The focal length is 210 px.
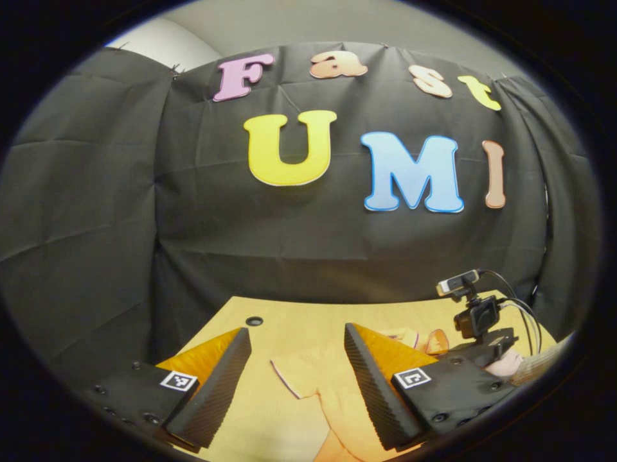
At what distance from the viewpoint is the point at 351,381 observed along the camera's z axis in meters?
0.348

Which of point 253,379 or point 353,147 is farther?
point 353,147

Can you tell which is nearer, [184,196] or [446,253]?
[446,253]

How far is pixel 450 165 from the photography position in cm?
63.6

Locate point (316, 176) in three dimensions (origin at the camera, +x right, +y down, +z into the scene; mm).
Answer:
(31, -229, 729)

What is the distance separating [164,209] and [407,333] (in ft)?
3.796

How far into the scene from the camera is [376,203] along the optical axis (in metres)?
0.699

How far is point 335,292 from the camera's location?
753 mm

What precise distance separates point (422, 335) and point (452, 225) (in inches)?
18.49

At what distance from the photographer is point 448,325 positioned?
1.657ft

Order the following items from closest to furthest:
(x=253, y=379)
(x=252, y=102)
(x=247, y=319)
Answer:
(x=253, y=379)
(x=247, y=319)
(x=252, y=102)

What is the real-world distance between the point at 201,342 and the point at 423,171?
99.7cm

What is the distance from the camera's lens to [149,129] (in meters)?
0.719

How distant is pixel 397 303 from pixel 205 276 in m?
0.826

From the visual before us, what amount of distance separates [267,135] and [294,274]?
2.084ft

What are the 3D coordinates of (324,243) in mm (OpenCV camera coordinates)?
(60, 51, 739)

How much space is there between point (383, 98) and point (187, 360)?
1009 mm

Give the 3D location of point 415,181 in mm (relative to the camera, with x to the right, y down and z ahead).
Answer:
(398, -210, 668)

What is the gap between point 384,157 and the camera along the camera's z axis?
2.220ft

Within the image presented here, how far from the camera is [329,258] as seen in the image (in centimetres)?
74.2

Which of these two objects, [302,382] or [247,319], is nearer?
[302,382]

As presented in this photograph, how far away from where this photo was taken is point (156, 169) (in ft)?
2.646

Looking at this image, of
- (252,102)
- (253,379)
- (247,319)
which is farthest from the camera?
(252,102)
